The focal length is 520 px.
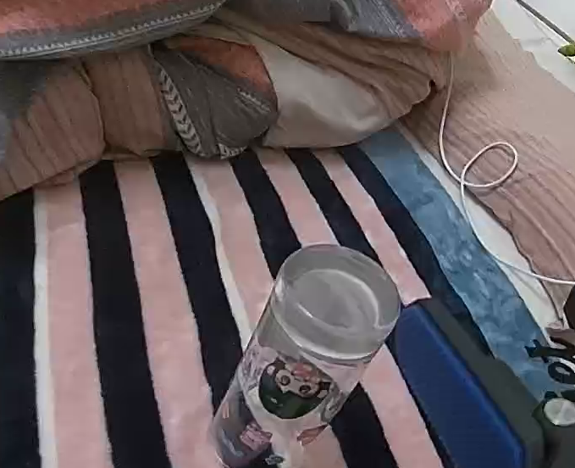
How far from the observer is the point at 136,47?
0.391 metres

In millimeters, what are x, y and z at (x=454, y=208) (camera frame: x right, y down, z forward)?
(177, -22, 528)

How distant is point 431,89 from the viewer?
59.4cm

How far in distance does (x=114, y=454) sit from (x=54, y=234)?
0.173m

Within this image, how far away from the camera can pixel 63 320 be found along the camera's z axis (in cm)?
31.1

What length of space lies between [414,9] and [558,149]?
219 millimetres

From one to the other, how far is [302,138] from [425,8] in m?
0.182

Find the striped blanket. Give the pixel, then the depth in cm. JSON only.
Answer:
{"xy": [97, 340], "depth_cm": 31.1}

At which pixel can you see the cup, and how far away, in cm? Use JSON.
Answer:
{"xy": [305, 361], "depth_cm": 21.7}

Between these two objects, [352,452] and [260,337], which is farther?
[352,452]

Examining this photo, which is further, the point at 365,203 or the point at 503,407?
the point at 365,203

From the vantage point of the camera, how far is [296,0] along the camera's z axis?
1.349 feet

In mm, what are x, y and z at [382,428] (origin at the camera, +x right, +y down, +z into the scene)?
(68, 131, 331)

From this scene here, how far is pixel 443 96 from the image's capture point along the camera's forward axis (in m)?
0.584

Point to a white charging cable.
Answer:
(506, 157)

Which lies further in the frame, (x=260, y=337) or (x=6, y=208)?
(x=6, y=208)

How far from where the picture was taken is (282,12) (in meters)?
0.417

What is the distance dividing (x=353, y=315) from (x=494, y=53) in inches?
23.72

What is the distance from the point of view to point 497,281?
46.3 centimetres

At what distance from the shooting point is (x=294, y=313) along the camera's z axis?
0.704 feet
